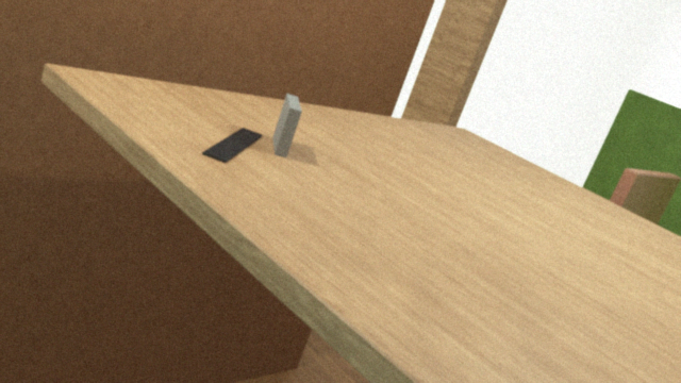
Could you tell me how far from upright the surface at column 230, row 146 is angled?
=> Approx. 90°
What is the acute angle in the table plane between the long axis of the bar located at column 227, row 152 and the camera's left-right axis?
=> Approx. 81°
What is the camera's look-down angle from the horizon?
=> Approx. 17°
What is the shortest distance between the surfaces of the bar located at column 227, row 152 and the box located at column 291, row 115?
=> Approx. 1.6 centimeters
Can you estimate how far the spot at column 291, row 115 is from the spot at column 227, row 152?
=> Approx. 10.9 centimeters
